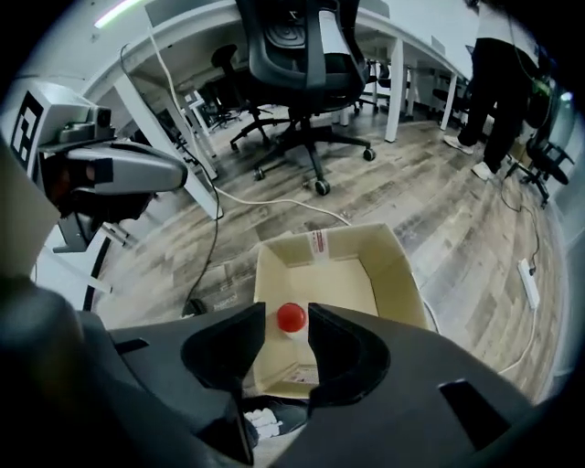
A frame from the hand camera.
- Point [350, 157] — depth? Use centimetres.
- Roughly 69.3cm.
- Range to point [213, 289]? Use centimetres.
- 43.3cm or so.
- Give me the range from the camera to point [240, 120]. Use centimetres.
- Around 225.9cm.
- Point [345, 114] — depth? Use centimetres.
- 94.8cm.
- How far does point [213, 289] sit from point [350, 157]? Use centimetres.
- The distance is about 91.7cm.
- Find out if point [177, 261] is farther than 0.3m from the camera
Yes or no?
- Yes
